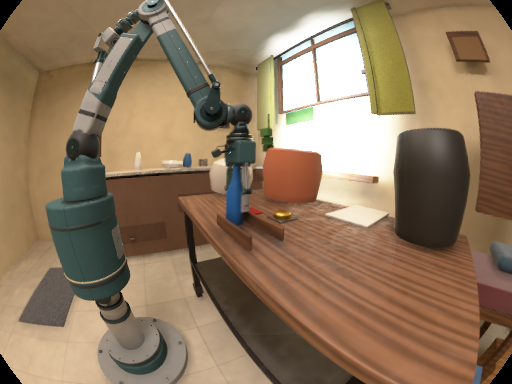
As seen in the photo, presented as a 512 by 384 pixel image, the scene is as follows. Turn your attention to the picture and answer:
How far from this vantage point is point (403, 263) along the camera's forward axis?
12.40 inches

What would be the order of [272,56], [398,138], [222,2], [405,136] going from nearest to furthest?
[405,136], [398,138], [222,2], [272,56]

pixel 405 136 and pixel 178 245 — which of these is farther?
pixel 178 245

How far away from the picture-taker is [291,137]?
2.536m

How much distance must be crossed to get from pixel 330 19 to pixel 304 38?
1.713ft

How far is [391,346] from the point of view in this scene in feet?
0.422

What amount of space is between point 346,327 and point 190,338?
1.051 metres

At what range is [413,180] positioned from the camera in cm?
37.7

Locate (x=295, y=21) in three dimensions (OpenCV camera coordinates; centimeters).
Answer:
(45.5, -196.4, 141.3)

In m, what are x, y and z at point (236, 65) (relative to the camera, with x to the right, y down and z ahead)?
(-0.336, -2.176, 2.605)

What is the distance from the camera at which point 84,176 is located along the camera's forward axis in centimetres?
38.7

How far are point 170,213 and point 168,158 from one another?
107.9 centimetres

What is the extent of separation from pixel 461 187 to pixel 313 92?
81.85 inches

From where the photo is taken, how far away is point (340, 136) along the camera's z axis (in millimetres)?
1853

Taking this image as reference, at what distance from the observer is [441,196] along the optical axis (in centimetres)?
30.5

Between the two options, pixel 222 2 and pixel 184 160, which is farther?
pixel 184 160

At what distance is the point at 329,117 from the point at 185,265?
228.7 cm

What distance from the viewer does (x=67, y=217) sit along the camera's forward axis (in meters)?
0.324

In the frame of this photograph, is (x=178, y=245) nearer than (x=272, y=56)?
Yes

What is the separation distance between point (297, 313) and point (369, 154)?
1.825 meters

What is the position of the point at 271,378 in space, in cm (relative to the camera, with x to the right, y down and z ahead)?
(5.0, 60.7, 36.9)

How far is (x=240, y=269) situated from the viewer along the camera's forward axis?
0.366 metres

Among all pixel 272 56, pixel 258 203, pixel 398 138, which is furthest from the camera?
pixel 272 56
